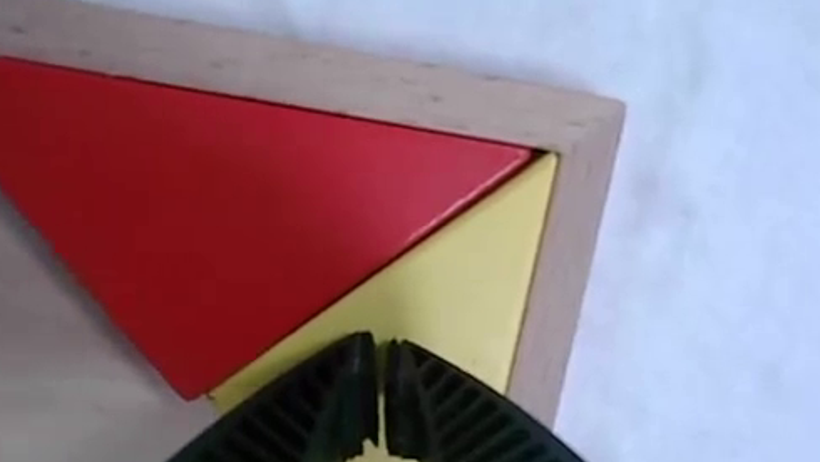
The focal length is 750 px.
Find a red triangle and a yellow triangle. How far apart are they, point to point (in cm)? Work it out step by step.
Red triangle: pixel (215, 218), depth: about 12.1 cm
Yellow triangle: pixel (449, 295), depth: about 12.9 cm
Difference across the image: about 4.0 cm
Depth difference = 12.9 - 12.1 = 0.8 cm
Total distance = sqrt(difference across the image^2 + depth difference^2) = sqrt(4.0^2 + 0.8^2) = 4.1 cm
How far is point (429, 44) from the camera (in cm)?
12.3
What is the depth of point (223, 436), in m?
0.101
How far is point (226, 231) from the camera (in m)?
0.121
